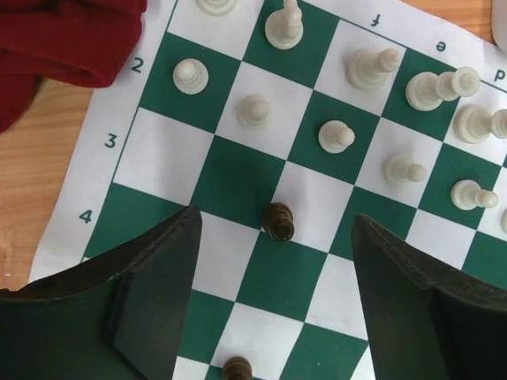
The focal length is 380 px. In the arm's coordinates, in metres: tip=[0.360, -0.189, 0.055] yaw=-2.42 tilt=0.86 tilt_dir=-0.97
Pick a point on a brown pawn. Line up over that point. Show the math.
Brown pawn: at (278, 225)
Going straight down, the gripper lands at: (265, 208)
Gap right in the image ≈ 0.005 m
Gap up in the image ≈ -0.007 m
Image right, in the arm's axes = (cos(yaw), sin(yaw)) = (cos(-2.42), sin(-2.42)) = (-0.751, -0.661)
Image up, in the arm's axes = (-sin(yaw), cos(yaw)) = (0.661, -0.751)
Move = gap right × image right + gap up × image up = 0.005 × (-0.751, -0.661) + (-0.007) × (0.661, -0.751) = (-0.008, 0.002) m
Goal = tip + move = (0.360, -0.189) + (-0.008, 0.002) = (0.352, -0.187) m
Length of the move = √((-0.008)² + 0.002²) = 0.008 m
Lined up already (within 0.02 m)? 0.008 < 0.02, so yes
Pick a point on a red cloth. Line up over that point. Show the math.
Red cloth: at (8, 19)
Going straight down, the gripper lands at: (265, 208)
Gap right in the image ≈ -0.091 m
Gap up in the image ≈ 0.067 m
Image right, in the arm's axes = (cos(yaw), sin(yaw)) = (cos(-2.42), sin(-2.42)) = (-0.751, -0.661)
Image up, in the arm's axes = (-sin(yaw), cos(yaw)) = (0.661, -0.751)
Move = gap right × image right + gap up × image up = -0.091 × (-0.751, -0.661) + 0.067 × (0.661, -0.751) = (0.113, 0.010) m
Goal = tip + move = (0.360, -0.189) + (0.113, 0.010) = (0.473, -0.179) m
Length of the move = √(0.113² + 0.010²) = 0.113 m
Lined up already (within 0.02 m)? 0.113 ≥ 0.02, so no
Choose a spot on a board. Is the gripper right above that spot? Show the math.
Board: at (166, 156)
Going straight down, the gripper lands at: (265, 208)
Gap right in the image ≈ -0.047 m
Gap up in the image ≈ 0.024 m
Image right, in the arm's axes = (cos(yaw), sin(yaw)) = (cos(-2.42), sin(-2.42)) = (-0.751, -0.661)
Image up, in the arm's axes = (-sin(yaw), cos(yaw)) = (0.661, -0.751)
Move = gap right × image right + gap up × image up = -0.047 × (-0.751, -0.661) + 0.024 × (0.661, -0.751) = (0.051, 0.013) m
Goal = tip + move = (0.360, -0.189) + (0.051, 0.013) = (0.411, -0.176) m
Length of the move = √(0.051² + 0.013²) = 0.053 m
Lined up (within 0.02 m)? 0.053 ≥ 0.02, so no
